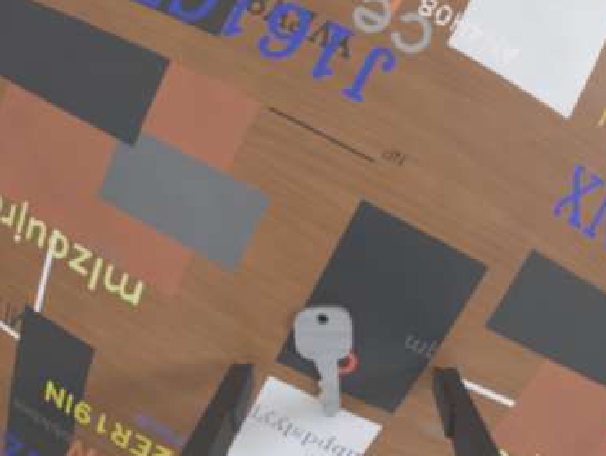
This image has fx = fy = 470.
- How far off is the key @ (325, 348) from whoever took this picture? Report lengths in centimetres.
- about 16.0 cm
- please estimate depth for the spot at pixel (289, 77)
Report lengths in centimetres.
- about 14.5 cm
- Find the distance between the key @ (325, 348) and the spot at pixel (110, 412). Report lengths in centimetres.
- about 10.0 cm
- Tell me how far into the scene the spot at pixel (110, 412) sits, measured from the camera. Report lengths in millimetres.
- about 182 mm
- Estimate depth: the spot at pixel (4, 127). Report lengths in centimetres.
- about 16.0 cm
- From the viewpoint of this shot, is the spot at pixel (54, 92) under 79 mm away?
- no
